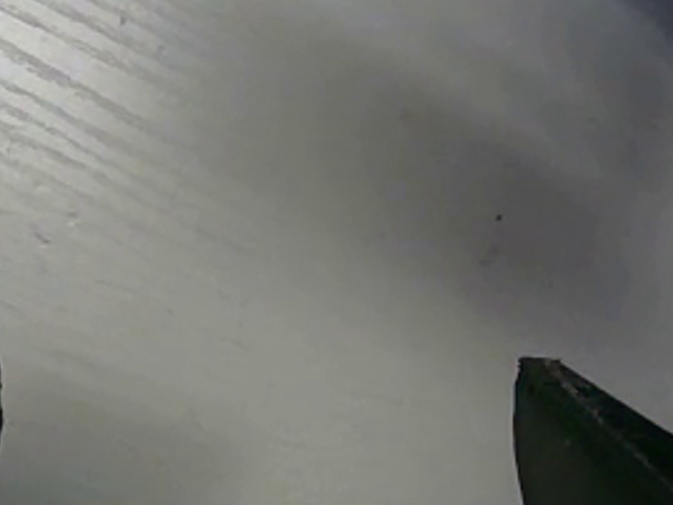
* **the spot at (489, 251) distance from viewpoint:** 28 centimeters
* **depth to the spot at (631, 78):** 31 centimeters
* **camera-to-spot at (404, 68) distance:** 26 centimeters
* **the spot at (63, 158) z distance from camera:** 21 centimeters
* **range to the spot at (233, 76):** 23 centimeters
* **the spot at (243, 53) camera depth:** 23 centimeters
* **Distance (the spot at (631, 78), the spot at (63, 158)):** 18 centimeters
